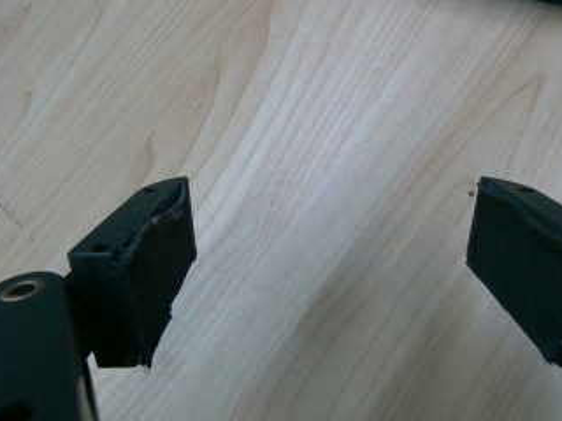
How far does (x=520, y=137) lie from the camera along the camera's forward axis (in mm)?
129

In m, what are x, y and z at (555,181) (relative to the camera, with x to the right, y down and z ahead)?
(0.092, -0.010, 0.121)

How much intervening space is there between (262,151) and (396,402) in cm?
10.5

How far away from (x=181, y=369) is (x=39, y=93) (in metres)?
0.179

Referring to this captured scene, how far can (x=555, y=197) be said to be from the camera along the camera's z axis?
0.119 meters

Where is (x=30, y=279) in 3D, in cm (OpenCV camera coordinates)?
(-4.5, 1.3, 7.1)

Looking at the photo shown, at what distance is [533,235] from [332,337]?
7.3 cm

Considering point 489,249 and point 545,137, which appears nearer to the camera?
point 489,249

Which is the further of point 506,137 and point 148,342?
point 506,137

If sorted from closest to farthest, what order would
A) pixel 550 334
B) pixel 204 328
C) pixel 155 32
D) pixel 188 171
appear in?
pixel 550 334 < pixel 204 328 < pixel 188 171 < pixel 155 32

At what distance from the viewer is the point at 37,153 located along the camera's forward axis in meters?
0.205

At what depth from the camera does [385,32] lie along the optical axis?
0.535ft

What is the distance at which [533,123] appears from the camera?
0.129m

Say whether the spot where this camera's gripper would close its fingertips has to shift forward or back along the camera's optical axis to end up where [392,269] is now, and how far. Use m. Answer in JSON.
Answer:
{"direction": "forward", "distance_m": 0.021}

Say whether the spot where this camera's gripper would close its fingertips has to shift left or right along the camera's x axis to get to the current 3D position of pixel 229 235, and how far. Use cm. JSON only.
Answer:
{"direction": "left", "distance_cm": 3.2}

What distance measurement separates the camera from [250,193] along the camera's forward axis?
0.156m

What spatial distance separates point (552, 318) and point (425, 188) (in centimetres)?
6.9

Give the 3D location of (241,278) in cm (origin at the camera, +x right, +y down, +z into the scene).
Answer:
(-1.5, 2.5, 14.5)

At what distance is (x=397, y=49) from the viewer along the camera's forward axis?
158 mm

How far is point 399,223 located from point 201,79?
0.389 feet

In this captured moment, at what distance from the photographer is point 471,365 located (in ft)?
0.365

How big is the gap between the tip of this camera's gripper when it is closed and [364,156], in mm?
47

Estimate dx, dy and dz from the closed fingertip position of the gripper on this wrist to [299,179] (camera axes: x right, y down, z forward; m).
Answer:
(-0.004, -0.008, 0.044)

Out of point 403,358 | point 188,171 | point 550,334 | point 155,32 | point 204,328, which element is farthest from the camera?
point 155,32

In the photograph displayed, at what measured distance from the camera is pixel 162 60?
0.200m

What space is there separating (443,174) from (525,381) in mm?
70
